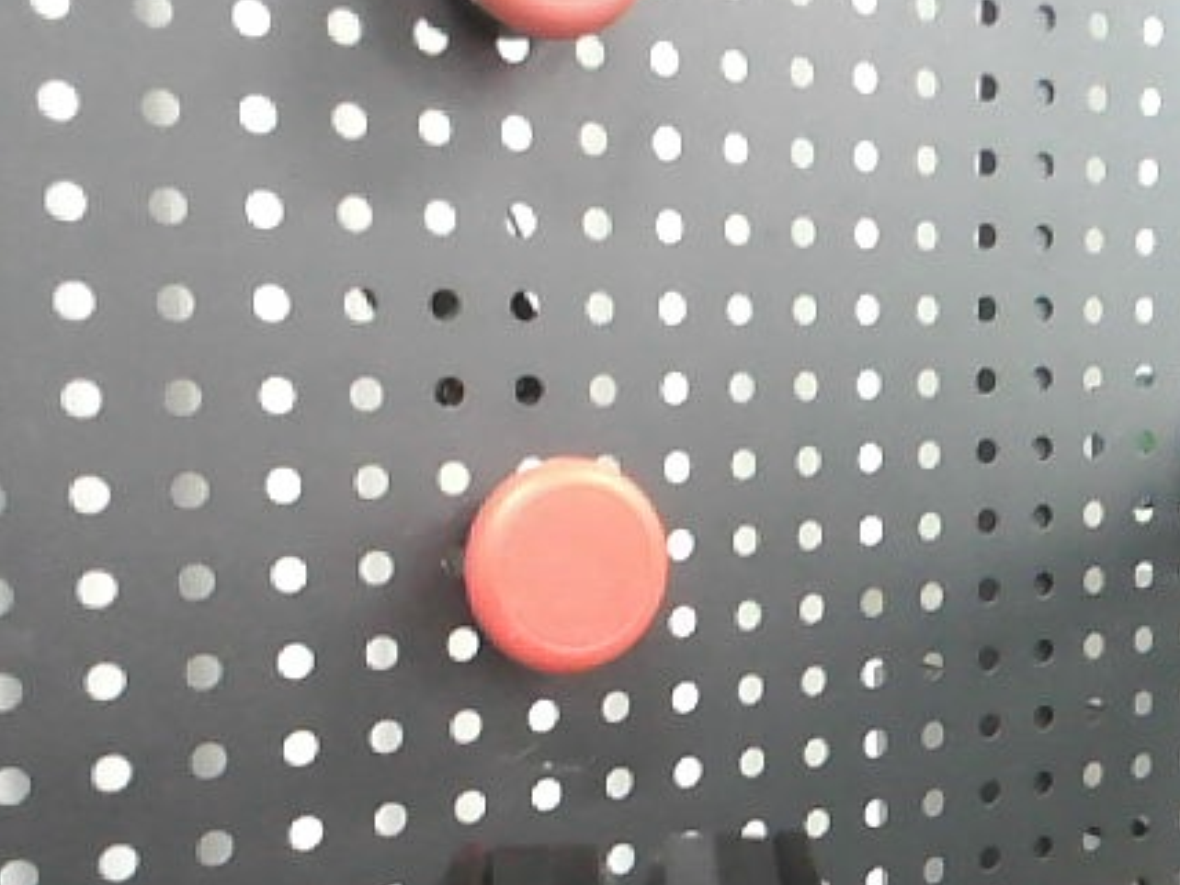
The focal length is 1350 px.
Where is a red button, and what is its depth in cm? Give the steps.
Position in the image: (563, 563)
Opposite edges: (566, 459), (566, 671)
Apparent size = 671 − 459 = 212 px
Real size ≈ 4.0 cm
Depth = focal length × real size ÷ apparent size = 1350 × 4.0 ÷ 212 = 25.5 cm
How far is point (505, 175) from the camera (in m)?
0.26
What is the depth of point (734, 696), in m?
0.29
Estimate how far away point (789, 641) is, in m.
0.30
